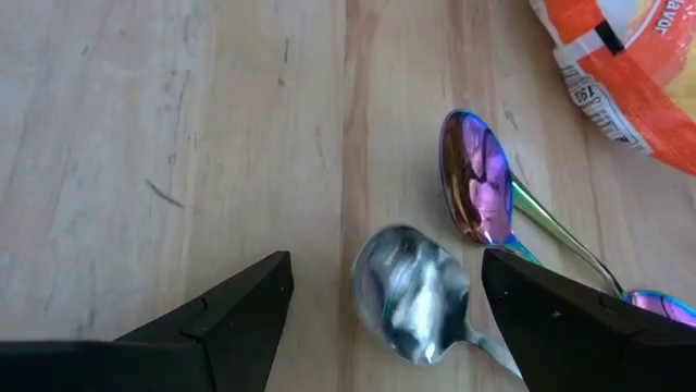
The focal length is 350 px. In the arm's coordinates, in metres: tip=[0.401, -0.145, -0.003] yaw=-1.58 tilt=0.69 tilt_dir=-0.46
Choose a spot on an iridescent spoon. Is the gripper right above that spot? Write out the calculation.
Iridescent spoon: at (476, 189)
Going straight down, the gripper lands at: (383, 260)
Offset right in the picture ≈ 0.025 m
Offset up in the picture ≈ 0.021 m
Picture right, in the arm's axes = (cos(yaw), sin(yaw)) = (cos(-1.58), sin(-1.58)) = (-0.009, -1.000)
Picture up, in the arm's axes = (-sin(yaw), cos(yaw)) = (1.000, -0.009)
Move = offset right × picture right + offset up × picture up = 0.025 × (-0.009, -1.000) + 0.021 × (1.000, -0.009) = (0.021, -0.025) m
Target = tip + move = (0.401, -0.145) + (0.021, -0.025) = (0.422, -0.170) m
Distance to move = √(0.021² + (-0.025)²) = 0.033 m
Lined up (within 0.02 m)? 0.033 ≥ 0.02, so no
